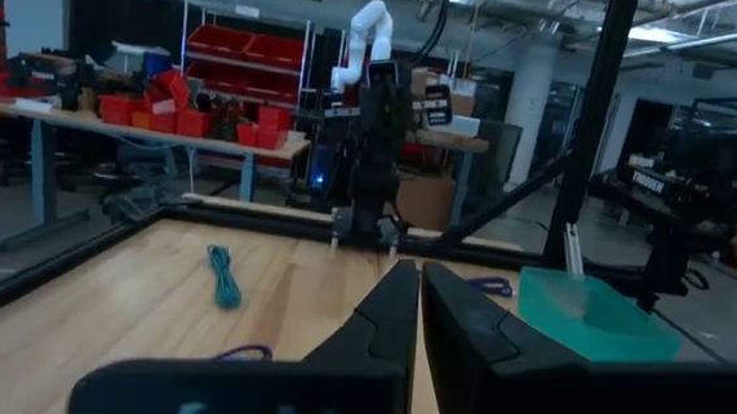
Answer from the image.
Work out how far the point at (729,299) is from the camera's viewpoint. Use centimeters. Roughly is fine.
338 centimeters
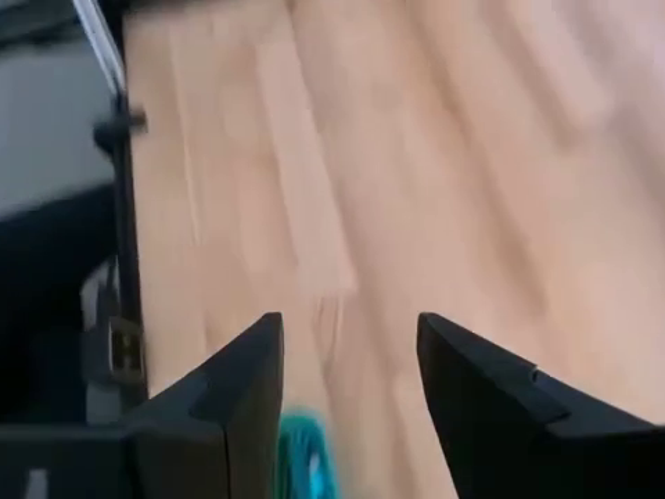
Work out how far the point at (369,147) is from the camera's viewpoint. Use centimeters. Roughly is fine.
44 centimeters
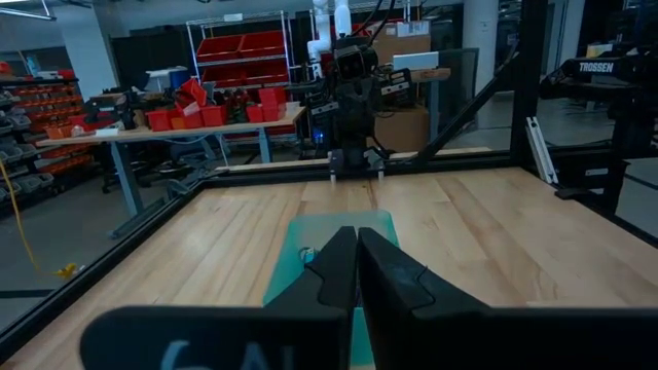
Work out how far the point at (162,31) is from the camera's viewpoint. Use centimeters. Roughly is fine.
438 centimeters
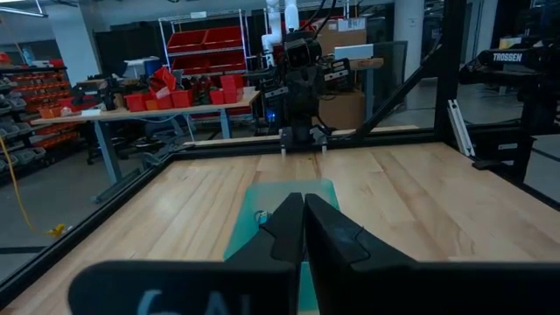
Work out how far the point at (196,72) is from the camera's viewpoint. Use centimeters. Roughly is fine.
396 centimeters
